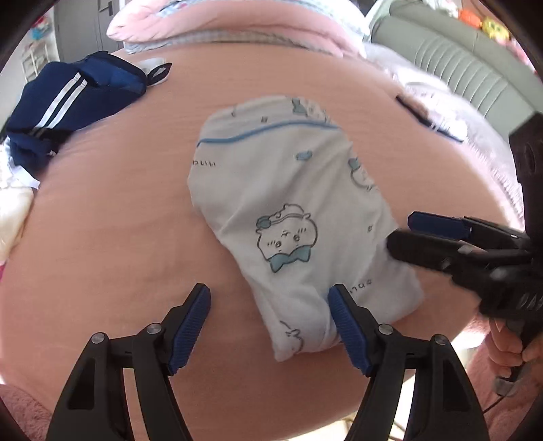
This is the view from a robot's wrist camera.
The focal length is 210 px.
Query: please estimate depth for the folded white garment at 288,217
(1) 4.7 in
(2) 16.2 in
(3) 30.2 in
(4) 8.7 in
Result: 1
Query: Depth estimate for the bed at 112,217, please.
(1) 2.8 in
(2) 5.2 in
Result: 2
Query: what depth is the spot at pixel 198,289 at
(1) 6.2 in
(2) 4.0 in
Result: 2
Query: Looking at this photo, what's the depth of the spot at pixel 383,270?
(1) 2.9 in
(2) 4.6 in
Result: 2
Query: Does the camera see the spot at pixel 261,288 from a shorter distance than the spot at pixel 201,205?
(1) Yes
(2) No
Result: 1
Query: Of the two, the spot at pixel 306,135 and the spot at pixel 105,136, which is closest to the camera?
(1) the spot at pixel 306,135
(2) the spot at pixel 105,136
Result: 1
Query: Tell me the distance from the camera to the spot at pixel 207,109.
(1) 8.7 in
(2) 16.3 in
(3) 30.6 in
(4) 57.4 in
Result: 1
